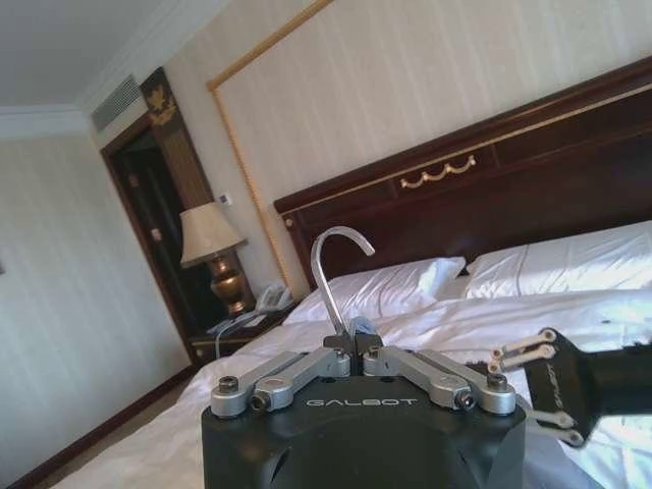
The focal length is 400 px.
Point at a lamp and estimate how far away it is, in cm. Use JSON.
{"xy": [211, 238], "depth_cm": 244.8}
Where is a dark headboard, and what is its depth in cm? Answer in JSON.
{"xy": [557, 167], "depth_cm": 153.0}
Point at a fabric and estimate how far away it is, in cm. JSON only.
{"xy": [609, 259], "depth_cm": 119.0}
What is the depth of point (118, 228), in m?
3.447
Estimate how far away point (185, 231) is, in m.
2.501
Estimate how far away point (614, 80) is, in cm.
134.7
